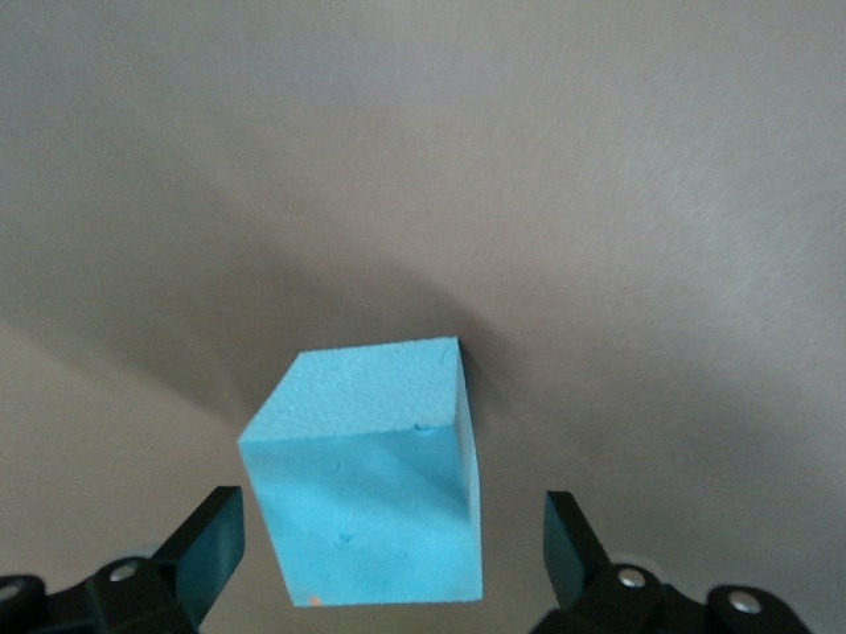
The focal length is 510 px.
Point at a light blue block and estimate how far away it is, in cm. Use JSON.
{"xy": [360, 449], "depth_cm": 13.1}
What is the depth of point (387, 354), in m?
0.175
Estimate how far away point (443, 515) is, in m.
0.136
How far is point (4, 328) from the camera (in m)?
0.193
